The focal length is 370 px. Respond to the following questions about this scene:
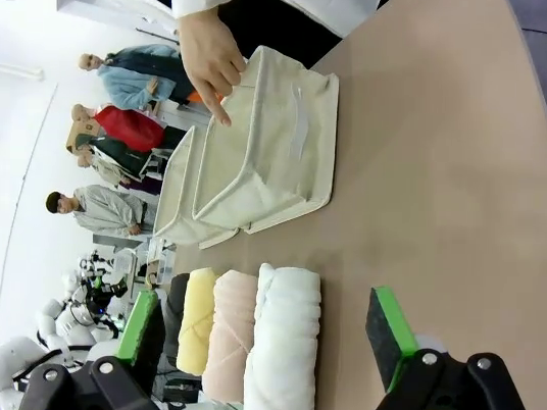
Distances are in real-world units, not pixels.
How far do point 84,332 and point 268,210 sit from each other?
3.135 feet

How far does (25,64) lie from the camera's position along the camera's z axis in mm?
4697

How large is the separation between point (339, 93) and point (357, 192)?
179mm

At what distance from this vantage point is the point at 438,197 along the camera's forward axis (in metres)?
0.335

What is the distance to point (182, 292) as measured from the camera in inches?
34.59

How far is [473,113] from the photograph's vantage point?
1.023ft

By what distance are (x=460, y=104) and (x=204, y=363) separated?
2.109 feet

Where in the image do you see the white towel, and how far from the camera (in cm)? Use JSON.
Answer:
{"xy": [282, 353], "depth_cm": 40.1}

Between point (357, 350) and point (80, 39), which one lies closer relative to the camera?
point (357, 350)

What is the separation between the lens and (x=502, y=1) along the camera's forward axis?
0.287m

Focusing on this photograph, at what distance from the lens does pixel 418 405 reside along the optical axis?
0.081 meters

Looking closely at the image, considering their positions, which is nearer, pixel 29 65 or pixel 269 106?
pixel 269 106

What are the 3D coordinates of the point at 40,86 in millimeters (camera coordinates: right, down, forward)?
(-4046, -2055, 5302)

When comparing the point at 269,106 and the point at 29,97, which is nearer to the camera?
the point at 269,106

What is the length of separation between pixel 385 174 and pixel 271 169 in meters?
0.141

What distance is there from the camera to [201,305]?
0.724 metres

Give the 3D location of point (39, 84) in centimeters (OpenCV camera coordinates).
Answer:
(-407.7, -209.7, 530.2)

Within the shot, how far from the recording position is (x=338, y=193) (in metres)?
0.485
